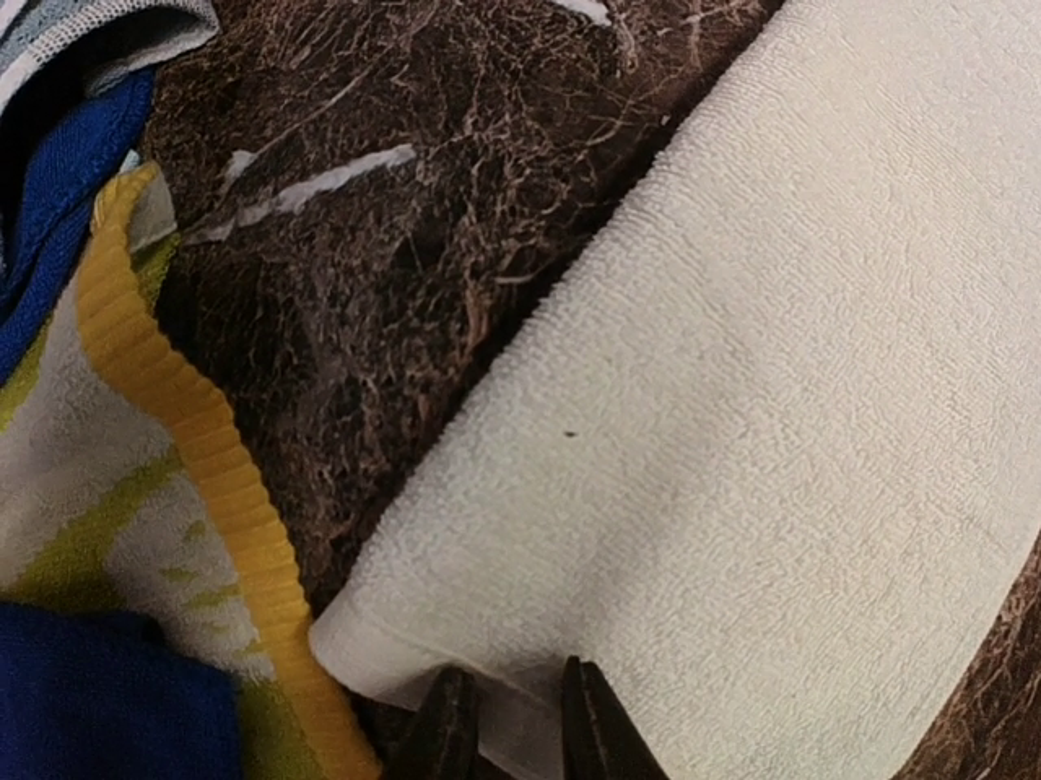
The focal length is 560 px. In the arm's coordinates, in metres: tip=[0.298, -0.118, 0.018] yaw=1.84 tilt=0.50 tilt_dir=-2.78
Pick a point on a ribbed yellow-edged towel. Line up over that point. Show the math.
Ribbed yellow-edged towel: pixel (179, 423)
Going straight down, the gripper lands at: (520, 686)
Error right in the picture ≈ -0.063 m
Error up in the picture ≈ 0.050 m
Picture right, in the arm's axes = (cos(yaw), sin(yaw)) = (cos(1.84), sin(1.84)) = (-0.266, 0.964)
Picture up, in the arm's axes = (-sin(yaw), cos(yaw)) = (-0.964, -0.266)
Move = error right × picture right + error up × picture up = -0.063 × (-0.266, 0.964) + 0.050 × (-0.964, -0.266) = (-0.031, -0.074) m
Target = tip + move = (0.298, -0.118) + (-0.031, -0.074) = (0.267, -0.192) m
Distance to move = √((-0.031)² + (-0.074)²) = 0.080 m
Lined up before moving (within 0.02 m)? 0.080 ≥ 0.02, so no
